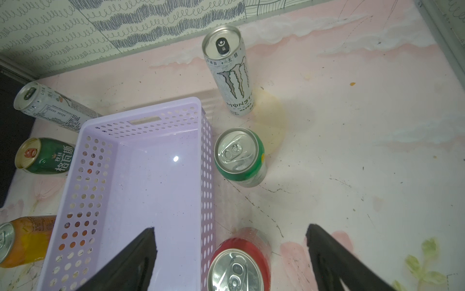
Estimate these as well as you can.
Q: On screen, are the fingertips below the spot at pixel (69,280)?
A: No.
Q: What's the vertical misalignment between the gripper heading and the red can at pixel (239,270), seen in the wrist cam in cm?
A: Down 8.5 cm.
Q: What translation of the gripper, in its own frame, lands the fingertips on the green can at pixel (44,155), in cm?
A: Left 33.1 cm; down 5.9 cm; forward 18.2 cm.
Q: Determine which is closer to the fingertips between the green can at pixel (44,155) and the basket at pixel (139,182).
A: The basket.
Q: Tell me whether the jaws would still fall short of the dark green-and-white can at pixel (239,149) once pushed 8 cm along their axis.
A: Yes.
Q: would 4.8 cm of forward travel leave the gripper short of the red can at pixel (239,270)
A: No.
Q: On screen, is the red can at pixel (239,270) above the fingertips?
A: No.
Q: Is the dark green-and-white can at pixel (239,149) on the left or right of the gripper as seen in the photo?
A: Right.
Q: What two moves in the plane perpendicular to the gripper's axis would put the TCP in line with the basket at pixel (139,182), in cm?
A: Left 19.4 cm; down 13.7 cm.
